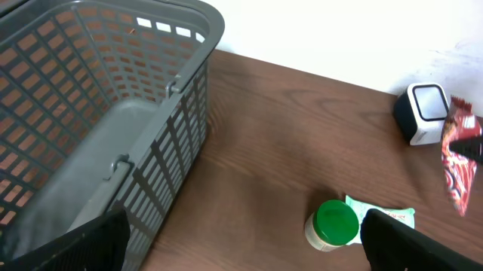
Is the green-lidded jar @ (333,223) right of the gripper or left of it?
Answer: Confirmed: right.
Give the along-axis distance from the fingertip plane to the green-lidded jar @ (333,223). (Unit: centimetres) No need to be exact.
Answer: The green-lidded jar @ (333,223) is 21 cm ahead.
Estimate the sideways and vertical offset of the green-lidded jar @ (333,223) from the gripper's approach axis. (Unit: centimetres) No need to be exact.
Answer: It's 14 cm right and 22 cm down.
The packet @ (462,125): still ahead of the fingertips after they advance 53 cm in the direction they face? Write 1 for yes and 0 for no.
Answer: 0
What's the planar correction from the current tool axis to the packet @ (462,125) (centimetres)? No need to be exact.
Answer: It's 30 cm right and 6 cm down.
